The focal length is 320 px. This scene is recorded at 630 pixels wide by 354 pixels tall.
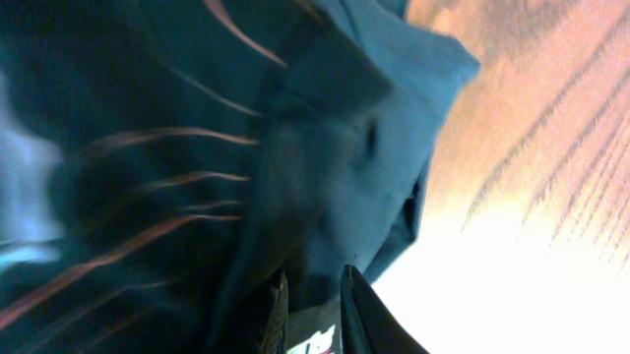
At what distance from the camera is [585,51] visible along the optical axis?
0.157 m

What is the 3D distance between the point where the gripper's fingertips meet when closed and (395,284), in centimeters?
9.1

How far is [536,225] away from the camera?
163 millimetres

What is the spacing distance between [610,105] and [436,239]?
0.108 meters

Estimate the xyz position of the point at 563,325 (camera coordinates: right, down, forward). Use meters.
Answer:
(0.130, 0.078, 0.164)

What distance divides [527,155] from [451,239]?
0.057 m

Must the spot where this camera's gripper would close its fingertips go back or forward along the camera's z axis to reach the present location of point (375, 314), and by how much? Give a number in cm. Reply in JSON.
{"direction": "back", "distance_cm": 2.7}

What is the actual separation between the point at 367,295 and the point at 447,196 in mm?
108

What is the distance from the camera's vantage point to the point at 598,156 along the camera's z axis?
0.159 m

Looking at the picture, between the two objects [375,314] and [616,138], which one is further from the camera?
[616,138]

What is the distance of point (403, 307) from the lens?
0.170 metres

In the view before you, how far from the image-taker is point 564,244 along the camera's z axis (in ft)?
0.532

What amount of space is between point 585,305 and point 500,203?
6.8 centimetres

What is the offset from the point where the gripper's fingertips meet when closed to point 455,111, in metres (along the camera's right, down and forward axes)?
(0.074, -0.068, 0.069)

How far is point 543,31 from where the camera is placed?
0.159 meters

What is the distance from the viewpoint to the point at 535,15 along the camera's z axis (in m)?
0.159

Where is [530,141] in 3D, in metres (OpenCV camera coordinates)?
(0.111, -0.018, 0.161)

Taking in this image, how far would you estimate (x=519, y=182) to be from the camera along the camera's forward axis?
163mm

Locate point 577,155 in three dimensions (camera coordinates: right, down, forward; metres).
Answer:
(0.134, -0.010, 0.160)

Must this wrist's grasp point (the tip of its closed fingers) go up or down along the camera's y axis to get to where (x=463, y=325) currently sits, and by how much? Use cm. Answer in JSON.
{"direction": "down", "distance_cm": 4.5}

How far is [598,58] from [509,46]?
43 mm

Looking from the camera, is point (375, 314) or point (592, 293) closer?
point (375, 314)

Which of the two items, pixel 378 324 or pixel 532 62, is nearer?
pixel 378 324

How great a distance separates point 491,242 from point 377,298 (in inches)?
4.67

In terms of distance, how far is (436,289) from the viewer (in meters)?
0.169
